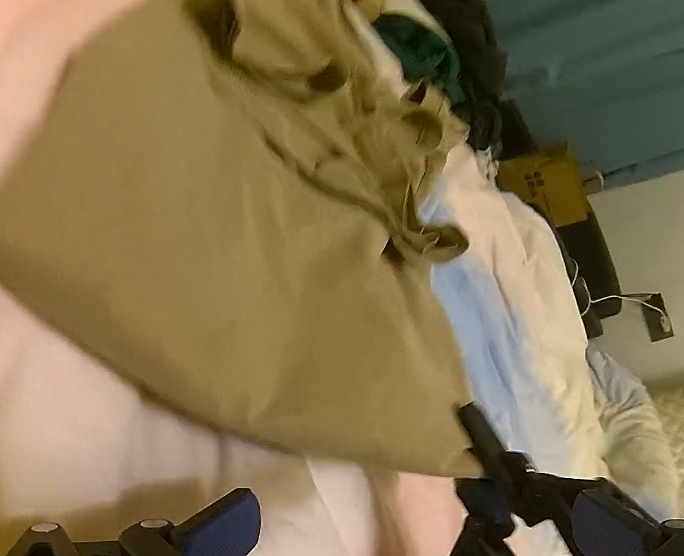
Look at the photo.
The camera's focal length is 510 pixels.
Q1. What is the distance between the camera and the bed at (x=42, y=376)?
A1. 4.8 inches

Q2. how much further is pixel (x=266, y=171) than pixel (x=97, y=426) from the cam
A2. 3.8 inches

Q3. Identify the one closer to the camera: pixel (x=227, y=307) or pixel (x=24, y=339).
A3. Pixel (x=24, y=339)

